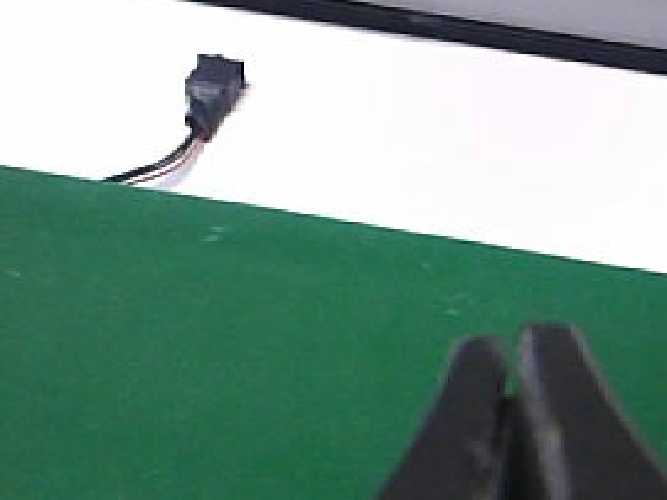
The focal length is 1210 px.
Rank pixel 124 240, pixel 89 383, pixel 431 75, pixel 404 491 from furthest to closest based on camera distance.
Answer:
pixel 431 75, pixel 124 240, pixel 89 383, pixel 404 491

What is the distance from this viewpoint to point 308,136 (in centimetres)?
51.7

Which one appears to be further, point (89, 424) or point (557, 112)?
point (557, 112)

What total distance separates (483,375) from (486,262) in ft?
0.902

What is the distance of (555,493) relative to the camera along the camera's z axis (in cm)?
8.5

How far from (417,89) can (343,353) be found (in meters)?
0.202

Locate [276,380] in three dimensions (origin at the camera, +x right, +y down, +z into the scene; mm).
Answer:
(-15, 36, 354)

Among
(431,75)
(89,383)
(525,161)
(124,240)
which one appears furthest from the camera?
(431,75)

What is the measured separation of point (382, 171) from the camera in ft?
1.643

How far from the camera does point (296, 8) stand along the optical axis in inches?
22.36

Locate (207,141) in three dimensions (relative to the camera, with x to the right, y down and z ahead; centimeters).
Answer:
(-5.2, -4.5, 51.6)

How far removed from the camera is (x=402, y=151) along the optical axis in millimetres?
507

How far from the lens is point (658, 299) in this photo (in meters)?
0.363

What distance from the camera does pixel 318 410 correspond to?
0.347 meters

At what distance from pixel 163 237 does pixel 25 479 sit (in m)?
0.084

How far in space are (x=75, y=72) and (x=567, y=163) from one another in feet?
0.719

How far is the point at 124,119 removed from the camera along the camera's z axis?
528mm

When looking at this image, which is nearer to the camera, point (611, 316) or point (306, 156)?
point (611, 316)

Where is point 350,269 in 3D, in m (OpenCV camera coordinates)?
(0.005, 0.006, 0.377)

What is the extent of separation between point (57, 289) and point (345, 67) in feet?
0.675

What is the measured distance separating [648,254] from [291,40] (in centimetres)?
19.5

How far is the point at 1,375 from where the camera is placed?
360 millimetres
